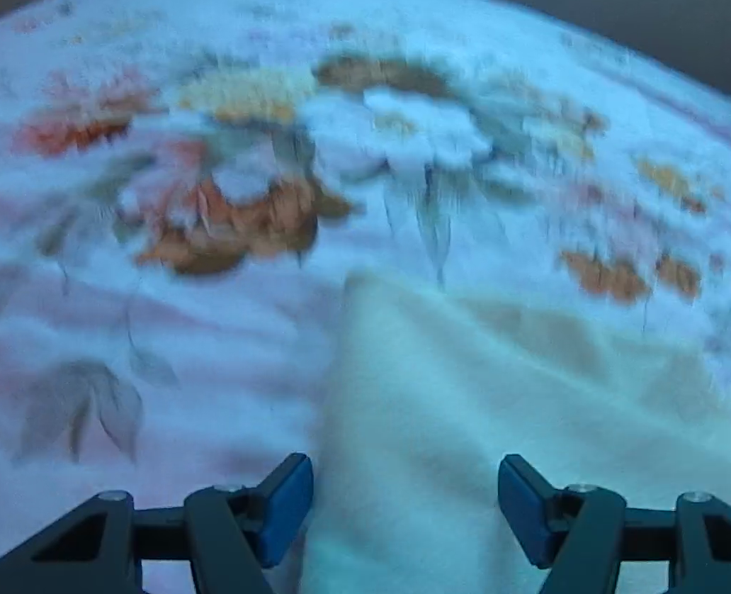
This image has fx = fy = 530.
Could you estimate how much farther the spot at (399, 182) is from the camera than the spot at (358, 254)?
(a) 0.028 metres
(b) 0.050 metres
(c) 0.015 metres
b
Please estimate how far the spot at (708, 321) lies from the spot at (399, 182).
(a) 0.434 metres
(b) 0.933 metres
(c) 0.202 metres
c
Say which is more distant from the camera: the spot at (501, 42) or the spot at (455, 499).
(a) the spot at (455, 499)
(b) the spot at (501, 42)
b
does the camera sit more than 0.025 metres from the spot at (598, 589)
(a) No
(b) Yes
b
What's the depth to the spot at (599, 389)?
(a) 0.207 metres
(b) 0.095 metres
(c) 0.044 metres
a
